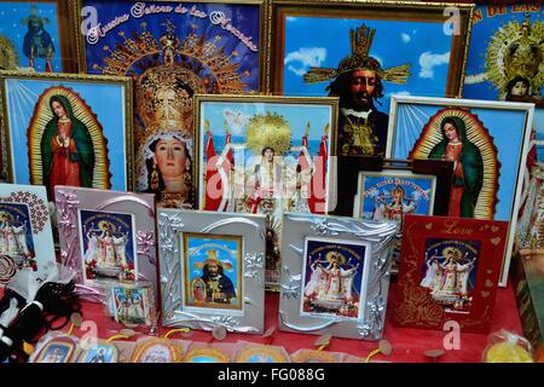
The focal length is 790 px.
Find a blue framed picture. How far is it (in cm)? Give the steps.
Position in the image: (469, 150)
Edges: (394, 97), (518, 198)
Size in the image = sqrt((518 - 394)^2 + (198 - 97)^2) = 160 px
Physical size: about 25.3 cm
Distance = focal length * physical size / size in the image = 790 * 25.3 / 160 = 124.9 cm
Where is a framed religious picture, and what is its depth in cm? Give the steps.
Position in the image: (265, 159)
Edges: (243, 98), (277, 289)
Size in the image = sqrt((277 - 243)^2 + (289 - 98)^2) = 194 px
Physical size: about 30.8 cm
Distance = focal length * physical size / size in the image = 790 * 30.8 / 194 = 125.4 cm
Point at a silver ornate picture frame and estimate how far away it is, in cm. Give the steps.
Position in the image: (335, 276)
Edges: (334, 335), (335, 217)
Size in the image = sqrt((335 - 334)^2 + (335 - 217)^2) = 118 px
Physical size: about 17.8 cm
Distance = focal length * physical size / size in the image = 790 * 17.8 / 118 = 119.2 cm
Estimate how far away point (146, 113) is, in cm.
130.0
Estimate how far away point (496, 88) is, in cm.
128.0
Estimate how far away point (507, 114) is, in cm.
123.2
